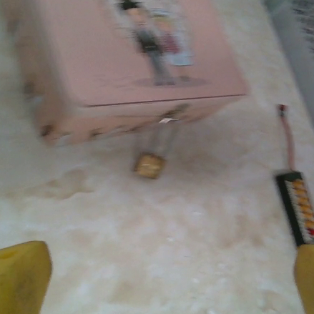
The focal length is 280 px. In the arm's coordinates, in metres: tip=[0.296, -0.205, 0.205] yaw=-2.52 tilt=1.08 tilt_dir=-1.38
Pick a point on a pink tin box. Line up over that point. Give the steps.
Pink tin box: at (125, 52)
Where the gripper would land: (28, 280)
Offset right in the image ~ 0.018 m
Offset up in the image ~ 0.186 m
Image right, in the arm's axes = (cos(yaw), sin(yaw)) = (cos(-2.52), sin(-2.52)) = (-0.813, -0.582)
Image up, in the arm's axes = (-sin(yaw), cos(yaw)) = (0.582, -0.813)
Move = offset right * image right + offset up * image up = 0.018 * (-0.813, -0.582) + 0.186 * (0.582, -0.813) = (0.094, -0.162) m
Goal = tip + move = (0.296, -0.205) + (0.094, -0.162) = (0.390, -0.367) m
Length of the move = sqrt(0.094**2 + (-0.162)**2) = 0.187 m
Already lined up (within 0.02 m)? 0.187 >= 0.02, so no
